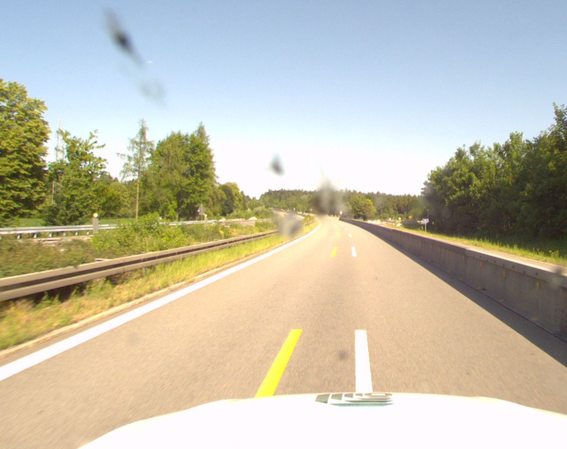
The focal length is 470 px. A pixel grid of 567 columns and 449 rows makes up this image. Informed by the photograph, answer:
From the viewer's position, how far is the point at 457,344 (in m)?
5.29

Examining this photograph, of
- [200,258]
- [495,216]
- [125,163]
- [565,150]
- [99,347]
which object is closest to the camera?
[99,347]

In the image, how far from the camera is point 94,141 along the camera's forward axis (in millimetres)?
38371

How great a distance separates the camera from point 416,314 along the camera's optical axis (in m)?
7.05

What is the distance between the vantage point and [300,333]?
6.12 m

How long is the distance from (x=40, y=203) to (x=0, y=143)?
180 inches

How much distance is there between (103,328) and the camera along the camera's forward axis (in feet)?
23.3

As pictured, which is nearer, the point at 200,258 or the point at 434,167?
the point at 200,258

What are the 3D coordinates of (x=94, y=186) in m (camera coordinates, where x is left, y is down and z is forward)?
(13.98, -2.87, 38.03)

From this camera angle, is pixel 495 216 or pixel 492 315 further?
pixel 495 216

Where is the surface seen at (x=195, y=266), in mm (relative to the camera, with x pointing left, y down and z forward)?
(2171, 1062, 12626)

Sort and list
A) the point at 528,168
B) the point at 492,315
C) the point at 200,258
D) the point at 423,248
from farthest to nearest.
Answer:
the point at 528,168 → the point at 423,248 → the point at 200,258 → the point at 492,315

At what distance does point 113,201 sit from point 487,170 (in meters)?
35.4

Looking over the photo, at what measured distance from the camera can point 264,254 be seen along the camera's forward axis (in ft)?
65.3

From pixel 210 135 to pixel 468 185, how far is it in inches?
1647

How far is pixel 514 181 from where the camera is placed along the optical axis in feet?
103

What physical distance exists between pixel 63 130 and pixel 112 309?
34.4 m

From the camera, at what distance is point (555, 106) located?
87.0ft

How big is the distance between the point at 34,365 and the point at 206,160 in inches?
2243

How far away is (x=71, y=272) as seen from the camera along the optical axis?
27.0ft

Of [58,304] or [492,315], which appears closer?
[492,315]

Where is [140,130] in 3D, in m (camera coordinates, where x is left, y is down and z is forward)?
(14.08, -9.44, 50.15)

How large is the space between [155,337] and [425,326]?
356cm
